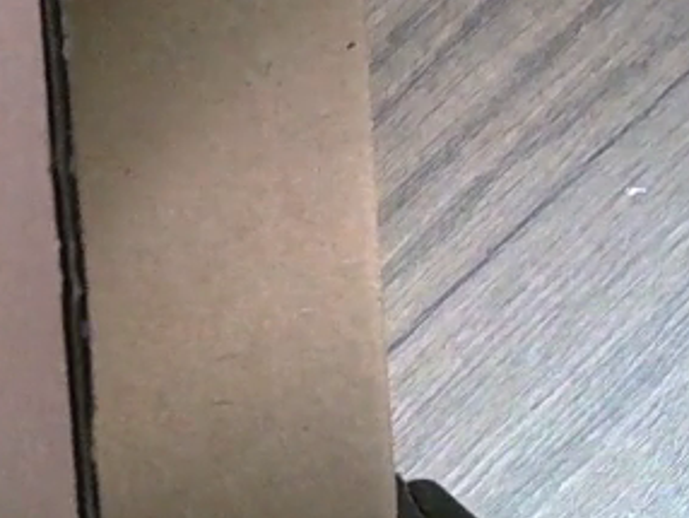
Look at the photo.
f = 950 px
From this vantage point, how far off is the surface at 661,46?
A) 2.0 inches
B) 3.1 inches
C) 5.0 inches
D) 8.1 inches
D) 8.1 inches
What's the straight distance from the surface at 439,30 over to the surface at 297,357?
A) 5.6 inches
B) 11.2 inches
A) 5.6 inches
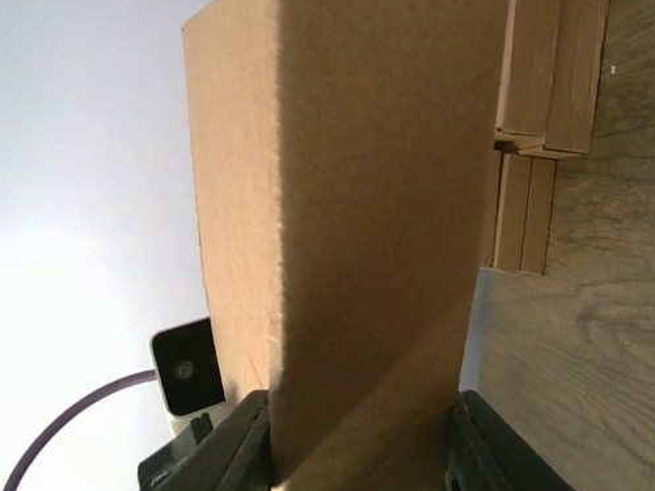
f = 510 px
From this vantage point, how far off is the surface at 354,151?
A) 5.4 inches
B) 1.3 inches
C) 2.7 inches
C) 2.7 inches
What's the straight distance from the surface at 125,341 over to the surface at 613,468?
A) 11.0 inches
B) 23.7 inches
B) 23.7 inches
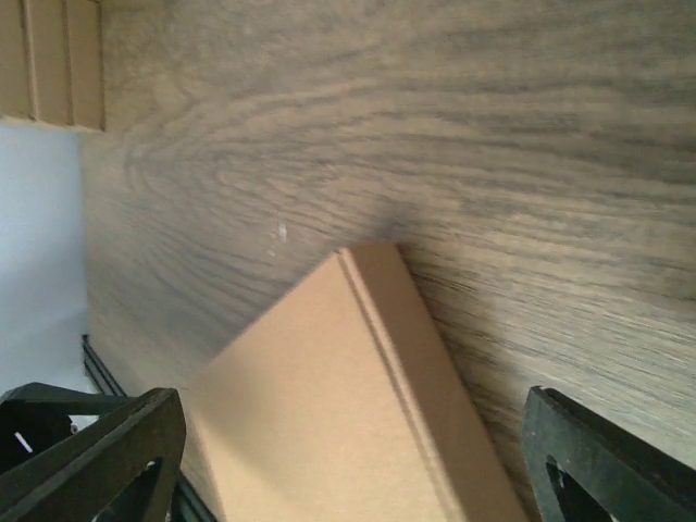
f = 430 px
From this vantage point, how far off is the surface at 513,323?
A) 13.9 inches
B) 5.8 inches
C) 21.4 inches
D) 9.0 inches
B) 5.8 inches
What's the straight distance from the surface at 252,138 over to the surface at 511,72?
A) 10.4 inches
B) 6.5 inches
B) 6.5 inches
